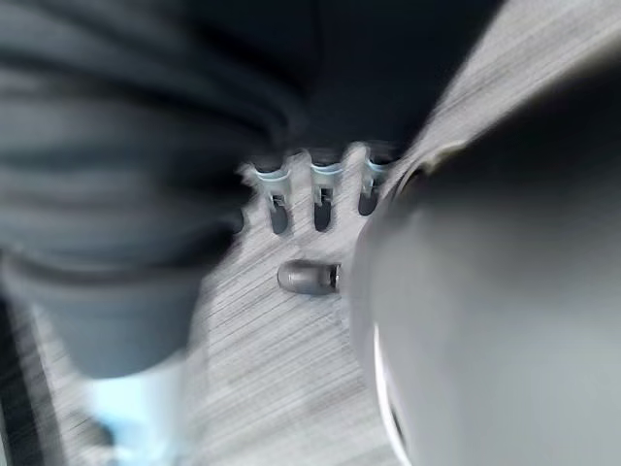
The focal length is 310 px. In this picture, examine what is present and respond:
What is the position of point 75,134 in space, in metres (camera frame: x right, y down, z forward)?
(-0.059, -0.030, 0.082)

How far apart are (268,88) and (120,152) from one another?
33 millimetres

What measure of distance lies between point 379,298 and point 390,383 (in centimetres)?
4.1

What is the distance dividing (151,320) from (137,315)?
0.027m

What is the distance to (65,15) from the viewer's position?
65 millimetres

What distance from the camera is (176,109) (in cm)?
6.2

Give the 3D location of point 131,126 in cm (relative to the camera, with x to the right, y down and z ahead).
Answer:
(-3.2, -2.4, 6.0)

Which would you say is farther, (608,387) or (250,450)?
(250,450)

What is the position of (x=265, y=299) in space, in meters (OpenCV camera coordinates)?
(-0.067, 0.114, 0.679)

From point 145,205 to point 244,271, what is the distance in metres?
0.635

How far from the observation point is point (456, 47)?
69 millimetres

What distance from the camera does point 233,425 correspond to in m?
0.712

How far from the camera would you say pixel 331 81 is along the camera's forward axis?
69 mm

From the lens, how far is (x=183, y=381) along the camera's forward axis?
0.180 metres

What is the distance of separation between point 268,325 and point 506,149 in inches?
25.52

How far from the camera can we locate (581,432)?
6.4cm

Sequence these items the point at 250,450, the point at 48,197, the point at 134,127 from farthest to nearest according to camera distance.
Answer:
the point at 250,450
the point at 48,197
the point at 134,127

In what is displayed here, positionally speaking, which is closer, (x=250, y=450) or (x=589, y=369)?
(x=589, y=369)

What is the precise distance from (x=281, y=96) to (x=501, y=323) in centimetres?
8.3

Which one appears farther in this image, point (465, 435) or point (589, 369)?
point (465, 435)

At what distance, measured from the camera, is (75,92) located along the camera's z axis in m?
0.078

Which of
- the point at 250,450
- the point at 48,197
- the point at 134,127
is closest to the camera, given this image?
the point at 134,127

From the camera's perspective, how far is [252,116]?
0.069m
